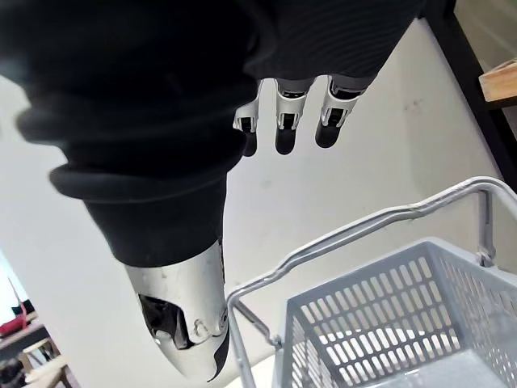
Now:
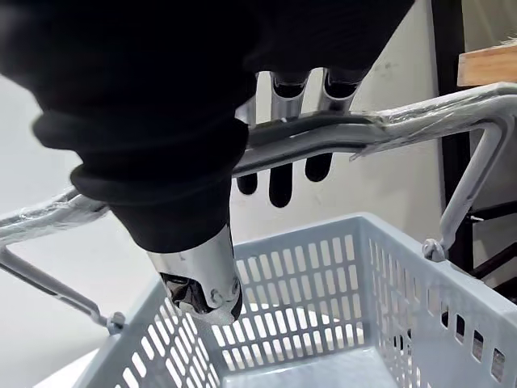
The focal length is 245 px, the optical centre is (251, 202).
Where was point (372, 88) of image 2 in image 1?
[404, 121]
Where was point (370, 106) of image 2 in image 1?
[407, 136]
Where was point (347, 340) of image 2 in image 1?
[445, 347]
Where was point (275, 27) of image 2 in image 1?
on the gripper
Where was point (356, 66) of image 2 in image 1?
on the gripper
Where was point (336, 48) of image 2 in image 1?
on the gripper
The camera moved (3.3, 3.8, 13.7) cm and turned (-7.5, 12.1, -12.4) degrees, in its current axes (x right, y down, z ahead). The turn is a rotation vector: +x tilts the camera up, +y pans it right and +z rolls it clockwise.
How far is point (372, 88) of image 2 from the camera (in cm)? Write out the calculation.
In image 1: (404, 121)
Lens distortion: small
Corrected for the turn = (404, 121) rotated by (7.5, -12.1, 12.4) degrees = (360, 123)
Parallax in y = 123 − 88 = 35 px
Pixels from centre = 123 − 202 = -79 px
Depth = (focal length × move down − pixels from centre × move ahead) ÷ parallax = (245 × 3.8 − (-79) × 13.7) ÷ 35 = (931 − (-1082.3)) ÷ 35 = 2013.3 ÷ 35 = 57.5 cm
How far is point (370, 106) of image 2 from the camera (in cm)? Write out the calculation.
In image 1: (407, 136)
Lens distortion: small
Corrected for the turn = (407, 136) rotated by (7.5, -12.1, 12.4) degrees = (359, 137)
Parallax in y = 137 − 106 = 31 px
Pixels from centre = 137 − 202 = -65 px
Depth = (focal length × move down − pixels from centre × move ahead) ÷ parallax = (245 × 3.8 − (-65) × 13.7) ÷ 31 = (931 − (-890.5)) ÷ 31 = 1821.5 ÷ 31 = 58.8 cm
